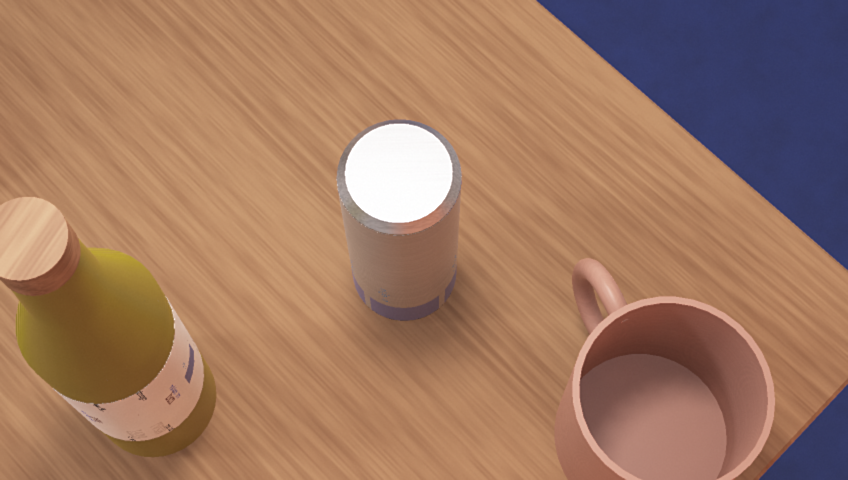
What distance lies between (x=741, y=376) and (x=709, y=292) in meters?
0.08

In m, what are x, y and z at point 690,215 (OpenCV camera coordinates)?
(0.139, -0.013, 0.697)

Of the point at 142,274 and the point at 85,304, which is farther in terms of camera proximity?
the point at 142,274

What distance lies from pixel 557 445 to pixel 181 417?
0.18 meters

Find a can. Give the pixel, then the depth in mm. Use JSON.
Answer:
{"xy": [401, 217], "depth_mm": 554}

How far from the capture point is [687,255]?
69.0 cm

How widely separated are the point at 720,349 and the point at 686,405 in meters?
0.06

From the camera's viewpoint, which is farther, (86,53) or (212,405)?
(86,53)

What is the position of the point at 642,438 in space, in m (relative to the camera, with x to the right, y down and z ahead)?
(0.107, 0.097, 0.653)

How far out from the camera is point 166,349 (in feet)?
1.79

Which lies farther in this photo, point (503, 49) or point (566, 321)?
point (503, 49)

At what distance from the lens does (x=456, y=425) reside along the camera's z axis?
2.165 ft

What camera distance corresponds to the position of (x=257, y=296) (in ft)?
2.24

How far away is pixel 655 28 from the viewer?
5.182ft

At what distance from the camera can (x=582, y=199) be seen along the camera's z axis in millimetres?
701

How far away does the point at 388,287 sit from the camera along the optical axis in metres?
0.62

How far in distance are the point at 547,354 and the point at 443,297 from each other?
0.06m

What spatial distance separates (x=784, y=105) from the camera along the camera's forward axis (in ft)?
5.07

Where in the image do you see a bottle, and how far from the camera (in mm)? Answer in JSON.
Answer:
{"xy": [103, 333], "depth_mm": 504}
